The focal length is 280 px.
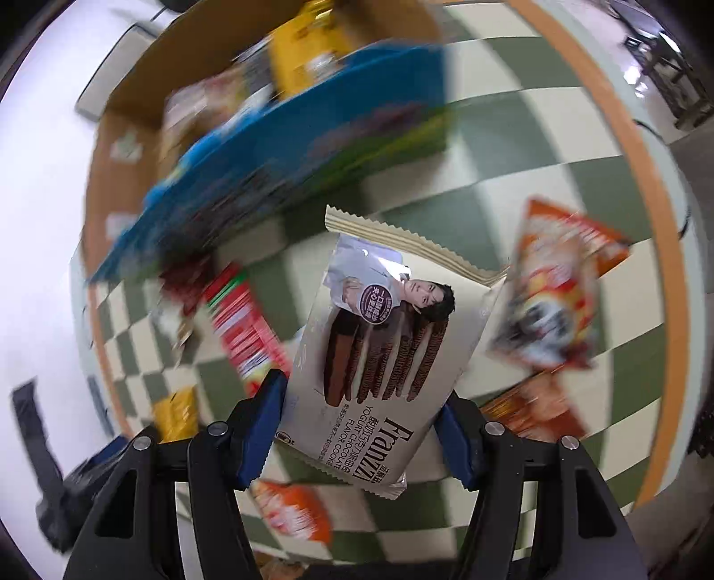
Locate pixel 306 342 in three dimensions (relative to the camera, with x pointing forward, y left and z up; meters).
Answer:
(0.098, 0.017, -0.014)

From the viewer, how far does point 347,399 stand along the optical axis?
0.094 m

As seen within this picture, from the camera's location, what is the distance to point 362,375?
9.2 centimetres

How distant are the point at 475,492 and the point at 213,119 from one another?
0.419 metres

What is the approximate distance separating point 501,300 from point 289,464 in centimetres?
22.8

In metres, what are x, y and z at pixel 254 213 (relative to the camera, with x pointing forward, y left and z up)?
(0.195, 0.077, 0.069)

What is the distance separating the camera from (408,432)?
9.3cm

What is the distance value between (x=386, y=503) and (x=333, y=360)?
190mm

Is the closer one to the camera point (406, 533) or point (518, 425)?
point (518, 425)

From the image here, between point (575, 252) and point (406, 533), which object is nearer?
point (575, 252)

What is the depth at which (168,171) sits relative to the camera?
239 mm

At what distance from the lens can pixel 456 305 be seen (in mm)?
86

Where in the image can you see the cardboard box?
(147,112)

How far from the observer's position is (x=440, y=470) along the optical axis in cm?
18.0

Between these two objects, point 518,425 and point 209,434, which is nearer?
point 209,434

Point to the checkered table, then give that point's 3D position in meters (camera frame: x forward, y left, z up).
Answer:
[558,134], at (0.132, -0.151, 0.124)

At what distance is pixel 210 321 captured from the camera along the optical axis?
0.776ft

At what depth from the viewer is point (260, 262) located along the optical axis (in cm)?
21.3

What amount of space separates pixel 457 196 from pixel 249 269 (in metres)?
0.170

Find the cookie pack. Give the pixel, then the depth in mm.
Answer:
(384, 357), 90 mm
